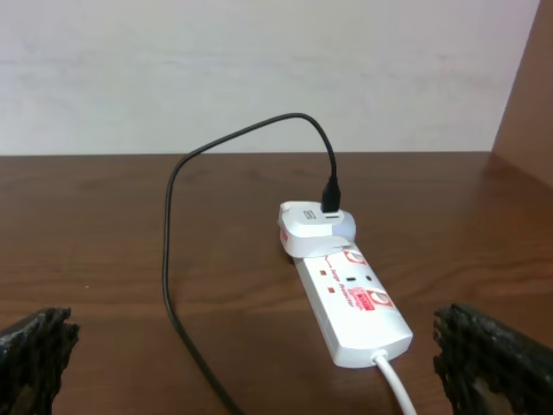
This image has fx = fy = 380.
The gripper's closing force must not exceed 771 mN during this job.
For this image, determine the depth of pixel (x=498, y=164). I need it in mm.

640

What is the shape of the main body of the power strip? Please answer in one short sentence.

It is a long rectangular bar with rounded corners.

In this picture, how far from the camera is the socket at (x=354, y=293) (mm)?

313

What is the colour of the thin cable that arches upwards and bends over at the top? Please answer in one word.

Black

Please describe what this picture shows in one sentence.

The picture shows a white power strip on a brown wooden surface, with a white adapter at its far end and a black cable plugged into the adapter, while dark gripper fingers are visible at both sides.

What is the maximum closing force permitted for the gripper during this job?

771 mN

